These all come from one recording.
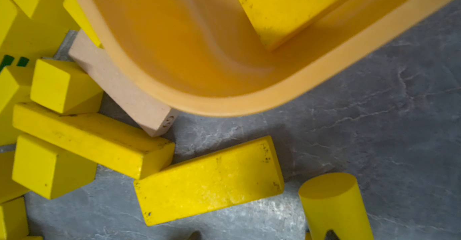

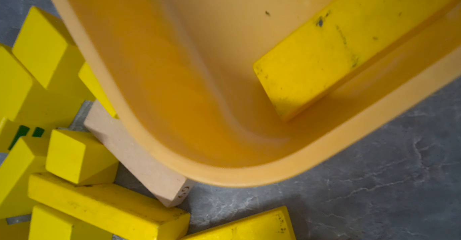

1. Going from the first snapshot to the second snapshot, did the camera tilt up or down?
up
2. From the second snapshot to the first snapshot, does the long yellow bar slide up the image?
yes
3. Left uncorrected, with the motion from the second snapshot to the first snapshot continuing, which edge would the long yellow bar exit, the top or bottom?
top
